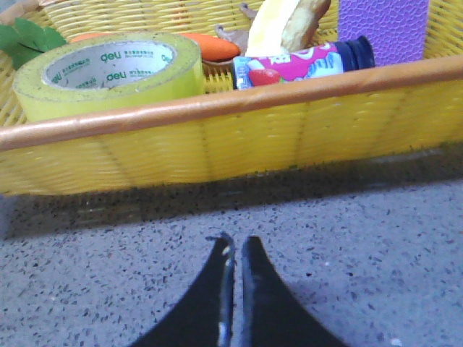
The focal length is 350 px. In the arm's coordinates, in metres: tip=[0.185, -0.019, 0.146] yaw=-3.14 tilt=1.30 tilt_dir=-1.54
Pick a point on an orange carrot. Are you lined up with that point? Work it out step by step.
Orange carrot: pixel (215, 50)
Spot straight below the gripper: (249, 325)
Offset right in the picture: about -0.014 m
Offset up in the picture: about 0.235 m
Picture right, in the arm's axes = (cos(yaw), sin(yaw)) = (cos(-3.14), sin(-3.14)) = (-1.000, -0.002)
Picture up, in the arm's axes = (-sin(yaw), cos(yaw)) = (0.002, -1.000)
Move = offset right * picture right + offset up * picture up = -0.014 * (-1.000, -0.002) + 0.235 * (0.002, -1.000) = (0.014, -0.235) m
Target = tip + move = (0.185, -0.019) + (0.014, -0.235) = (0.199, -0.254) m
Length of the move = sqrt(0.014^2 + (-0.235)^2) = 0.235 m
Lined up (within 0.02 m)? 0.235 >= 0.02, so no
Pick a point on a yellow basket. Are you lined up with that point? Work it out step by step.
Yellow basket: pixel (394, 108)
Spot straight below the gripper: (249, 325)
Offset right in the picture: about 0.072 m
Offset up in the picture: about 0.063 m
Picture right, in the arm's axes = (cos(yaw), sin(yaw)) = (cos(-3.14), sin(-3.14)) = (-1.000, -0.002)
Picture up, in the arm's axes = (-sin(yaw), cos(yaw)) = (0.002, -1.000)
Move = offset right * picture right + offset up * picture up = 0.072 * (-1.000, -0.002) + 0.063 * (0.002, -1.000) = (-0.072, -0.063) m
Target = tip + move = (0.185, -0.019) + (-0.072, -0.063) = (0.113, -0.082) m
Length of the move = sqrt((-0.072)^2 + (-0.063)^2) = 0.096 m
Lined up (within 0.02 m)? 0.096 >= 0.02, so no
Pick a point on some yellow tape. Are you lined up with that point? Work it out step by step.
Yellow tape: pixel (111, 71)
Spot straight below the gripper: (249, 325)
Offset right in the picture: about -0.088 m
Offset up in the picture: about 0.178 m
Picture right, in the arm's axes = (cos(yaw), sin(yaw)) = (cos(-3.14), sin(-3.14)) = (-1.000, -0.002)
Picture up, in the arm's axes = (-sin(yaw), cos(yaw)) = (0.002, -1.000)
Move = offset right * picture right + offset up * picture up = -0.088 * (-1.000, -0.002) + 0.178 * (0.002, -1.000) = (0.088, -0.178) m
Target = tip + move = (0.185, -0.019) + (0.088, -0.178) = (0.273, -0.197) m
Length of the move = sqrt(0.088^2 + (-0.178)^2) = 0.199 m
Lined up (within 0.02 m)? 0.199 >= 0.02, so no
